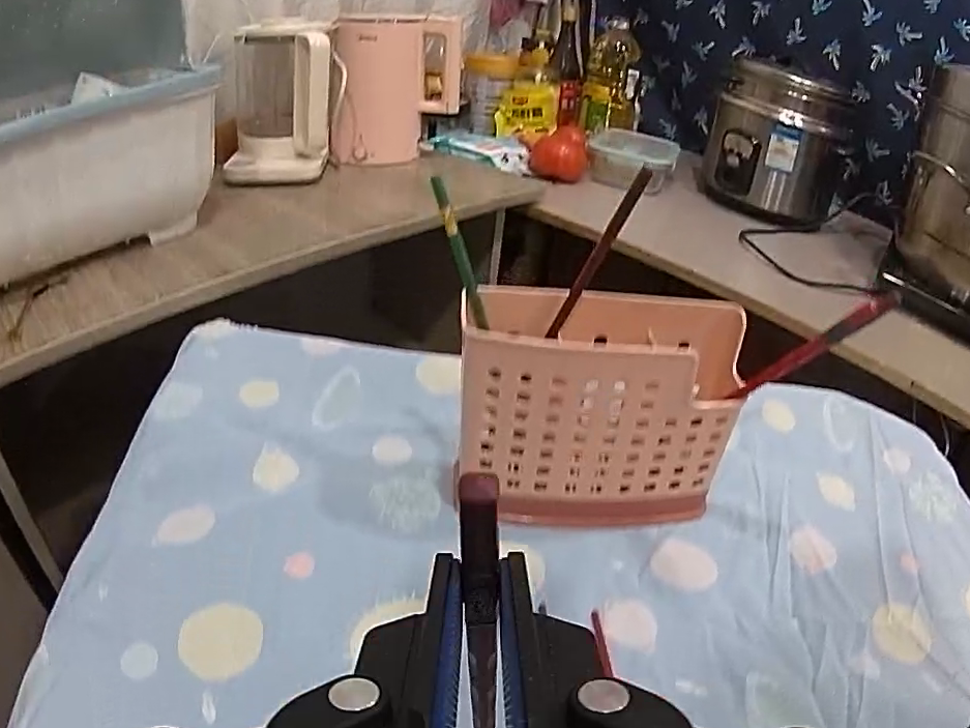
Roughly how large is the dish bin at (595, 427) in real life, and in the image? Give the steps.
Real span ≈ 16.0 cm
Opposite edges: (595, 526), (605, 293)
Apparent span = √((605 - 595)² + (526 - 293)²) = 233 px
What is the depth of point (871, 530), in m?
0.433
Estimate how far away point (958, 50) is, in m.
0.775
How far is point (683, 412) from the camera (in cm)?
38.4
